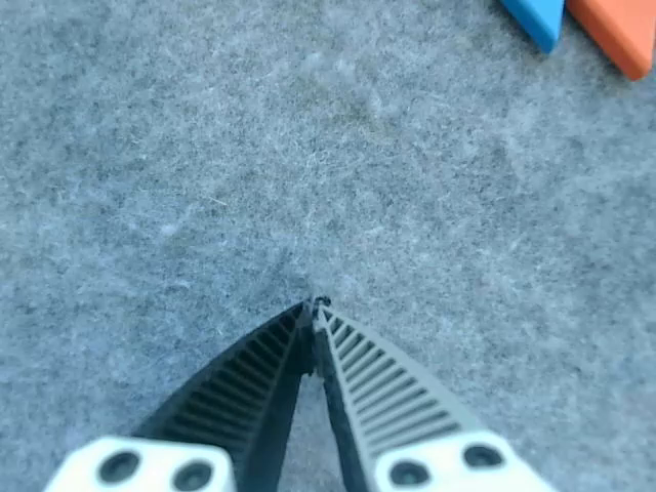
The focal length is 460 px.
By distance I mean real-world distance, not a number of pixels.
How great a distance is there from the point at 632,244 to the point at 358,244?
75 mm

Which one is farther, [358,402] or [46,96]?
[46,96]

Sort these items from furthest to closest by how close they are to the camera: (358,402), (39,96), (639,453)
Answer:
(39,96) > (639,453) > (358,402)

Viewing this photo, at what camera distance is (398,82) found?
0.446 ft

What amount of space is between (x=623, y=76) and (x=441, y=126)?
5.3 centimetres

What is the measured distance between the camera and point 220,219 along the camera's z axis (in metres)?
0.14

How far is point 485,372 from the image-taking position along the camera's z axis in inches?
5.02

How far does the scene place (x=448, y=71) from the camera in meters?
0.14

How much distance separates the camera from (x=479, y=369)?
0.13 metres

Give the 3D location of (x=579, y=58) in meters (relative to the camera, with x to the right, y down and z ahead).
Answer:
(0.072, -0.054, 0.133)

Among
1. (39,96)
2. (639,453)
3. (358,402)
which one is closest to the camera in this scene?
(358,402)

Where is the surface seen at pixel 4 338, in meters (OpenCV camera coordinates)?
(-0.096, 0.027, 0.137)

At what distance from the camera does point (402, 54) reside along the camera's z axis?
13.6 centimetres

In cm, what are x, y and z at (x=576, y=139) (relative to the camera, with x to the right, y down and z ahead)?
(7.0, -3.0, 13.1)

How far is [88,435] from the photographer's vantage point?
133 millimetres

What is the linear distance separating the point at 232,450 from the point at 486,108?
0.365ft

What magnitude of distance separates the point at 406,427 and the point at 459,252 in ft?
0.21

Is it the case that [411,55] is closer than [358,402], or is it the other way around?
[358,402]

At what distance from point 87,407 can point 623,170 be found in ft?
0.55

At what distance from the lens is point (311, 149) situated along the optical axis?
13.6 cm

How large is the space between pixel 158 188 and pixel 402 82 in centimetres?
7.8

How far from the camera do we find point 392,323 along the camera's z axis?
0.13 meters

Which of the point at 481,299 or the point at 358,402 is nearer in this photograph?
the point at 358,402
